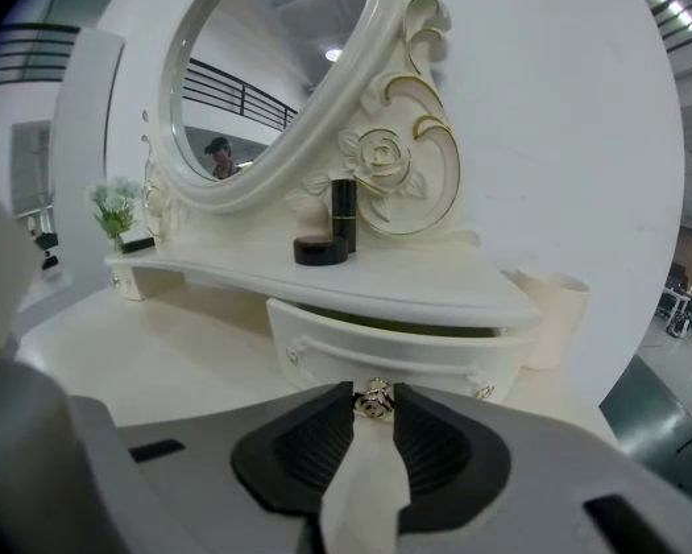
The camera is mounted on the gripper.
Can you tell if the low round black case located at (319, 252) is closer to the camera than the raised shelf located at (346, 281)? True or false?
Answer:
false
What distance separates the dark upright tube located at (342, 215) from the camera? (Unit: millimeters)
Answer:
Looking through the camera, the dark upright tube located at (342, 215) is about 201 mm away.
what's the real distance the dark upright tube located at (342, 215) to the drawer located at (384, 342)
(Unit: millimeters)
Answer:
Measured point to point, the dark upright tube located at (342, 215) and the drawer located at (384, 342) are 139 mm apart.
Could you estimate how far the surface at (547, 388) is from the camera? (Unit: millimeters)
Answer:
The surface at (547, 388) appears at a camera distance of 112 mm.
What's the distance to the surface at (311, 168) from the camera position? (Unit: millimeters)
Answer:
Looking through the camera, the surface at (311, 168) is about 233 mm away.
